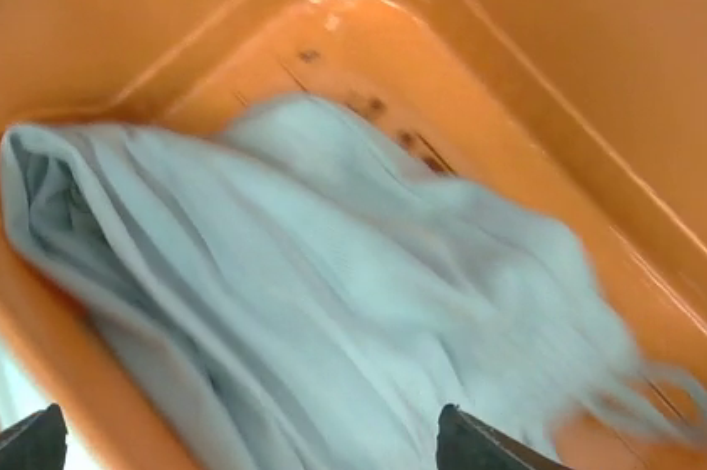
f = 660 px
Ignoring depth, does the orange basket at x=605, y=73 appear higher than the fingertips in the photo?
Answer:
Yes.
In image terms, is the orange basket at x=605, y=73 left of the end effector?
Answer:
No.
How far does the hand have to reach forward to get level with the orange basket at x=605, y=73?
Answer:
8.0 in.
